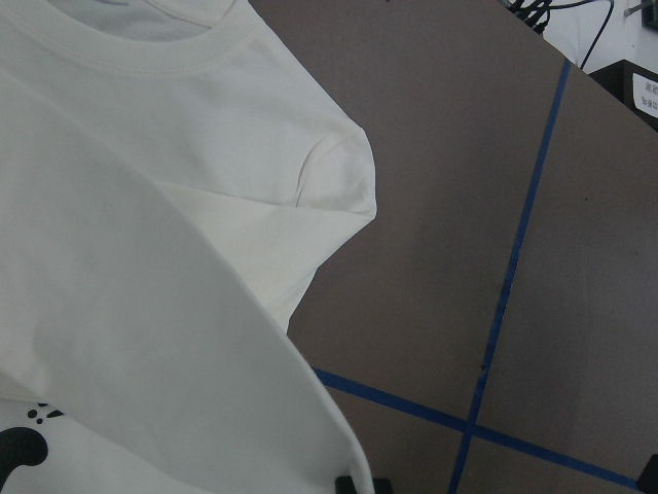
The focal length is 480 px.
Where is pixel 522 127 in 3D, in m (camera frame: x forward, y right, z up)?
(0.475, 0.192, 0.122)

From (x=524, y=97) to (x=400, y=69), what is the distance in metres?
0.15

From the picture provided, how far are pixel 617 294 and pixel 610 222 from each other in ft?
0.26

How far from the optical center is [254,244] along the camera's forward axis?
34.6 cm

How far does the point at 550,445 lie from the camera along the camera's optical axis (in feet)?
1.50

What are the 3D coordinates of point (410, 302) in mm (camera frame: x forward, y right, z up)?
(402, 68, -44)

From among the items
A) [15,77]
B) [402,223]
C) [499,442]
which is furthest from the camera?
[499,442]

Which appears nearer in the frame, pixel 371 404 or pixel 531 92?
pixel 371 404

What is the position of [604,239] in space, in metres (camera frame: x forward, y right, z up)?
(0.516, 0.297, 0.011)

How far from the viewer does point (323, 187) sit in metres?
0.37

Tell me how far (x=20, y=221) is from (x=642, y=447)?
2.012 feet

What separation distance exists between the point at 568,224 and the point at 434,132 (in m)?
0.18

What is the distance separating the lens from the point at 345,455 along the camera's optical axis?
0.18m

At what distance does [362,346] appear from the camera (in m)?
0.38

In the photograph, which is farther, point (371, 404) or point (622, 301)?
point (622, 301)

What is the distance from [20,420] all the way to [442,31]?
1.454 feet

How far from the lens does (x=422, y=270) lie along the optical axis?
41.0cm

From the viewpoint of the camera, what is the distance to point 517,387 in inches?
17.55

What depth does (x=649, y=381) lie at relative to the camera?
53.2 centimetres

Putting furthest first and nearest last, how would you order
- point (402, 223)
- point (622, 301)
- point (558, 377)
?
point (622, 301) → point (558, 377) → point (402, 223)

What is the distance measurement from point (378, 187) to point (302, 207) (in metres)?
0.07

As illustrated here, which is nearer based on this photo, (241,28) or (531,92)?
(241,28)

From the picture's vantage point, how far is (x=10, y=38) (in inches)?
11.42
